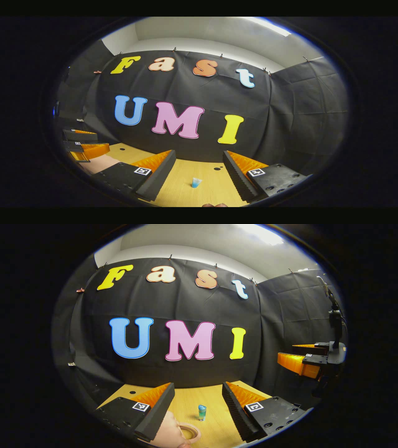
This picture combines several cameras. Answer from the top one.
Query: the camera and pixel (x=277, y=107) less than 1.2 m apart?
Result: Yep.
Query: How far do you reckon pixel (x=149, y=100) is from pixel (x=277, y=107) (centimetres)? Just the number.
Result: 120.0
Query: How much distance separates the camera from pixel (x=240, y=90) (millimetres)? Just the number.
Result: 707
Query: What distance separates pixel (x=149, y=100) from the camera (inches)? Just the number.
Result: 25.7
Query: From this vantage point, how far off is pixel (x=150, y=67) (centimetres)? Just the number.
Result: 61.1
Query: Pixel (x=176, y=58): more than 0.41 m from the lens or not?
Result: Yep.
